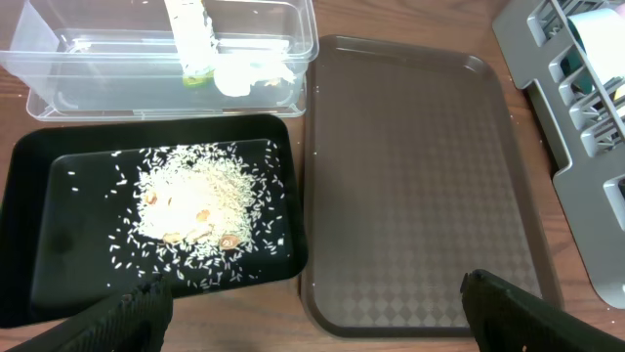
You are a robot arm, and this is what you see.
Question: does the spot at pixel <166, 63> exceed 63 cm in distance from the camera
(A) Yes (B) No
Answer: B

Question: Looking at this photo, what's the depth of the spot at pixel <260, 96>?
(A) 39 cm (B) 20 cm
Answer: A

Question: i need the depth for the spot at pixel <104, 43>
(A) 43 cm (B) 26 cm
Answer: A

Question: How far into the scene is the spot at pixel <471, 248>, counting from the camera?
(A) 24 cm (B) 38 cm (C) 60 cm
Answer: B

Question: Which of the spot at pixel <429, 33> and the spot at pixel <334, 123> is the camera farther from?
(A) the spot at pixel <429, 33> (B) the spot at pixel <334, 123>
Answer: A

Question: The spot at pixel <195, 294> — depth?
(A) 55 cm (B) 31 cm
Answer: B

